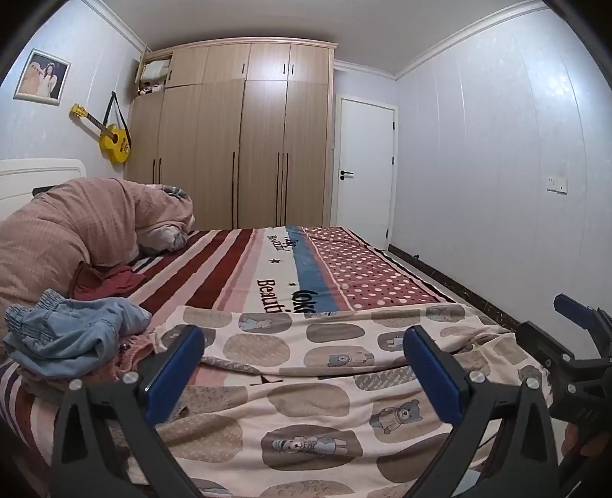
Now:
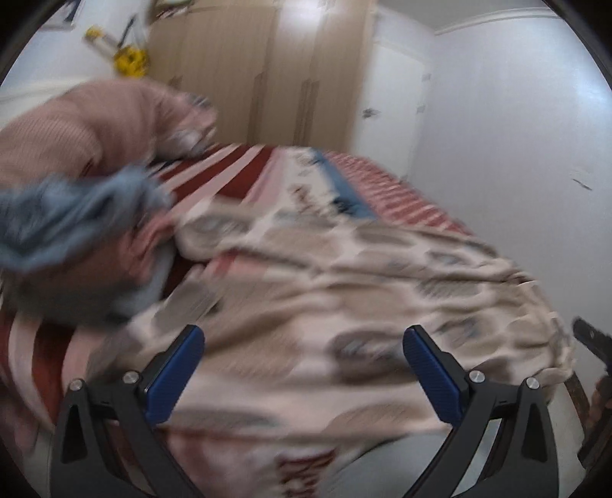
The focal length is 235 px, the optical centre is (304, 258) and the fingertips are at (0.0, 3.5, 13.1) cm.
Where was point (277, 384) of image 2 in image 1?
[224, 465]
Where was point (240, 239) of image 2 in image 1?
[205, 350]
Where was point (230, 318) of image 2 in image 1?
[191, 421]
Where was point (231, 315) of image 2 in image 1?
[192, 419]
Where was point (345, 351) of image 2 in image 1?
[275, 445]
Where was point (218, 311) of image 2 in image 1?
[184, 415]
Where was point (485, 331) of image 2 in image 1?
[422, 412]
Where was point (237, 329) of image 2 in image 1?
[195, 429]
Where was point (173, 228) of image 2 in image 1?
[152, 345]
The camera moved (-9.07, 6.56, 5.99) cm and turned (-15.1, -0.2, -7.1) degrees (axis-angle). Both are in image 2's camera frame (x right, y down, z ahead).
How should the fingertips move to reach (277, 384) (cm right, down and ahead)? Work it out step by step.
Same point in image 1: (224, 465)
Lens distortion: too large to triangulate
Depth by eye ≈ 17.0 cm
Right of the camera ≈ -2.2 cm
Down from the camera ≈ 10.2 cm
From the fingertips = (right, down, depth) - fingertips = (-2.2, 10.2, 17.0) - (0.0, 3.5, 13.1) = (-2.2, 6.7, 3.9) cm
Between the fingers? no
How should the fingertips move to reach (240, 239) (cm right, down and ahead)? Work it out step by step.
Same point in image 1: (205, 350)
Lens distortion: too large to triangulate
Depth by eye ≈ 31.3 cm
Right of the camera ≈ -8.9 cm
Down from the camera ≈ -2.6 cm
From the fingertips = (right, down, depth) - fingertips = (-8.9, -2.6, 31.3) - (0.0, 3.5, 13.1) = (-8.9, -6.1, 18.2) cm
Between the fingers? no
